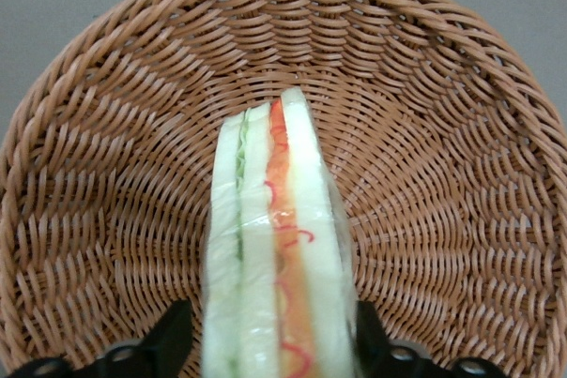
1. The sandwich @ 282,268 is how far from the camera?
approximately 140mm
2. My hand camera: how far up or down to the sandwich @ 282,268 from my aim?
up by 29mm
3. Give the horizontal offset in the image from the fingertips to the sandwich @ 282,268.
right by 4mm
